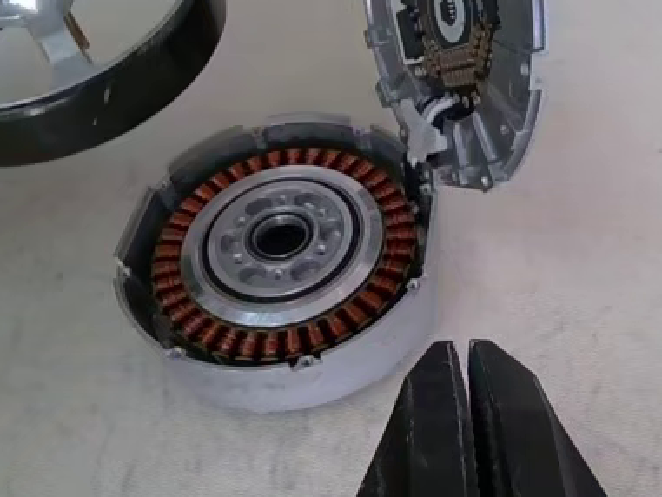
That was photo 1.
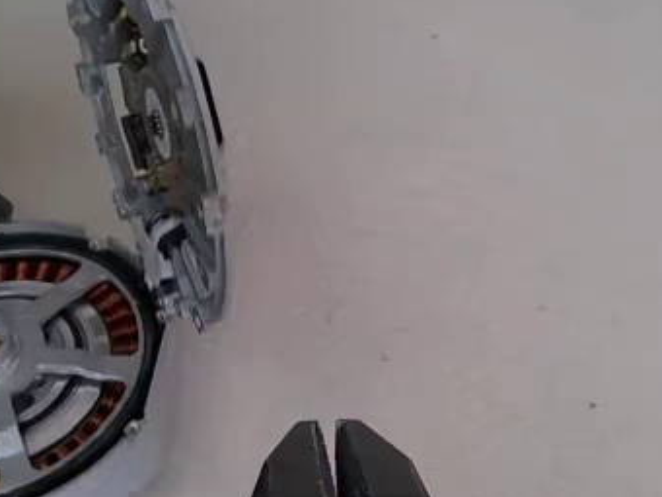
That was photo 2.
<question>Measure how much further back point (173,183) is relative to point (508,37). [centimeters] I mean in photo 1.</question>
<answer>Relative to the camera, point (173,183) is deeper than point (508,37) by 7.3cm.</answer>
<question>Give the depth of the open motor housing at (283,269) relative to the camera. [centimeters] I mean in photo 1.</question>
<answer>The estimated depth of the open motor housing at (283,269) from the camera is 18.2cm.</answer>
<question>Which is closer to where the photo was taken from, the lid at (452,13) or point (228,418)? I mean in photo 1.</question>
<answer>For the lid at (452,13) versus point (228,418), closer to the camera is the lid at (452,13).</answer>
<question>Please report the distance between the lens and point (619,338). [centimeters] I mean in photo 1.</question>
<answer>Point (619,338) has a depth from the camera of 18.2cm.</answer>
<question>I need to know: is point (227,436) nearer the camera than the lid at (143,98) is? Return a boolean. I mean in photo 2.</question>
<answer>False</answer>
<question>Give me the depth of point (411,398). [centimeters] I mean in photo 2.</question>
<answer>From where the picture was taken, point (411,398) is about 20.3cm away.</answer>
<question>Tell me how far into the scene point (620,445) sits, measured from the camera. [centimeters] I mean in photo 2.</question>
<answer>Point (620,445) has a depth from the camera of 19.8cm.</answer>
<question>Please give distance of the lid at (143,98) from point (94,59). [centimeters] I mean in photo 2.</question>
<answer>Straight-line distance, the lid at (143,98) to point (94,59): 1.5cm.</answer>
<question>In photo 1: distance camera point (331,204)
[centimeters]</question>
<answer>Relative to the camera, point (331,204) sits at a depth of 19.4cm.</answer>
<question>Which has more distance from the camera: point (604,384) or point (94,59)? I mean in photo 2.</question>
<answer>From the camera's viewpoint, the farther of point (94,59) and point (604,384) is point (604,384).</answer>
